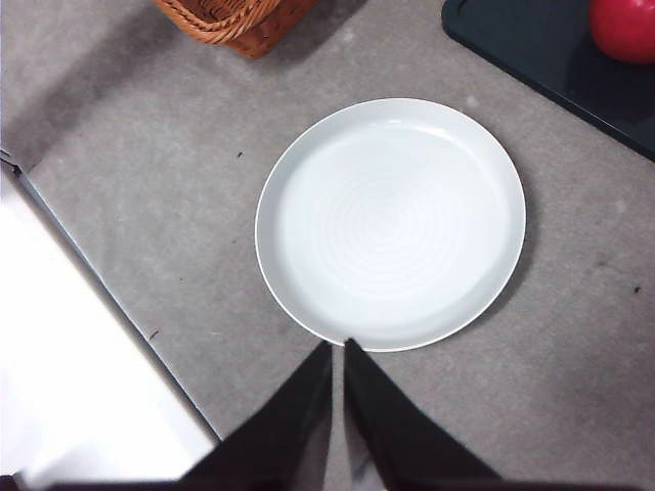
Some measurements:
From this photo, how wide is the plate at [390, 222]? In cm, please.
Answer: I'd say 18.3 cm.
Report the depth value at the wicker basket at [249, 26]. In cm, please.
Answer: The camera is 34.5 cm from the wicker basket at [249, 26].
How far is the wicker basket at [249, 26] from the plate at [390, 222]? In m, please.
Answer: Somewhere around 0.181 m.
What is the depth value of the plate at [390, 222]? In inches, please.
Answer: 12.9 in or so.
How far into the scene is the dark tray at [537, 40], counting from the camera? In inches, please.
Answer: I'd say 13.6 in.
